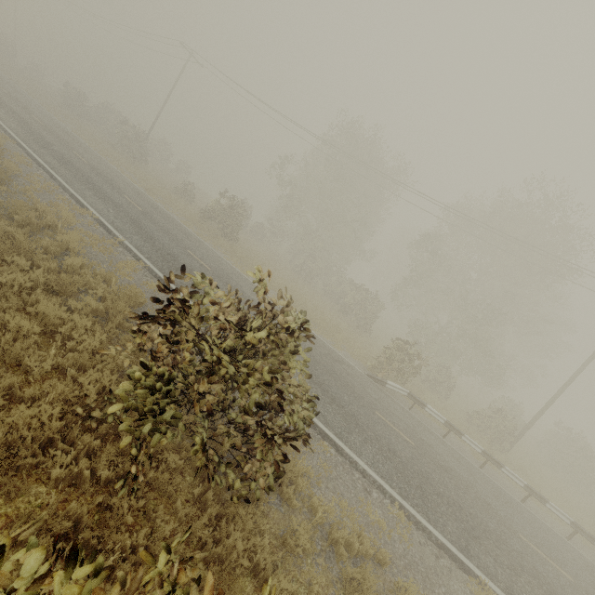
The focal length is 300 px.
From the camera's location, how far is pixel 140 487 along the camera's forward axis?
435cm

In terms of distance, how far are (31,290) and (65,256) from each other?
4.66ft

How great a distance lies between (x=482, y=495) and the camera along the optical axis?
10969mm

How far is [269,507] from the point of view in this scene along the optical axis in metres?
5.63

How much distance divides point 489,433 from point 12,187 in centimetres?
2543

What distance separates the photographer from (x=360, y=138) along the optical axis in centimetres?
2639

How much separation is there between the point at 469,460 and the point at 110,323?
1572cm

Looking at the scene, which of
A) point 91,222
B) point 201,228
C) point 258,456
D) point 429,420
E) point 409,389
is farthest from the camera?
point 201,228

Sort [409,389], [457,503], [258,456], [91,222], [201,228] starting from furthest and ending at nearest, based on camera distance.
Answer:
[201,228] → [409,389] → [91,222] → [457,503] → [258,456]

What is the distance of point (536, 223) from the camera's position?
22609 mm

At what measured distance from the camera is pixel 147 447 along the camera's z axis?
204 inches

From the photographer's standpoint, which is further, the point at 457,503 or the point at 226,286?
the point at 226,286

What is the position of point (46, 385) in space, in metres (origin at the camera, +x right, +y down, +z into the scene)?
(-4.08, 1.43, 4.85)

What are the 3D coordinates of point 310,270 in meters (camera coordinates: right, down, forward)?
(1.32, -2.68, 29.08)

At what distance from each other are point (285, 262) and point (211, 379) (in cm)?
2855

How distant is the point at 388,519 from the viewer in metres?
7.26

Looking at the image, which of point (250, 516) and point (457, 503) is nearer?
point (250, 516)

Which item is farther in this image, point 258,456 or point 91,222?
point 91,222

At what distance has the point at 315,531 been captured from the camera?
5.68 m

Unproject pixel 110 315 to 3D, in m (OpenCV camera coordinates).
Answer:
(-4.61, 0.45, 7.32)

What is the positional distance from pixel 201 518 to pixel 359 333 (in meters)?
20.8
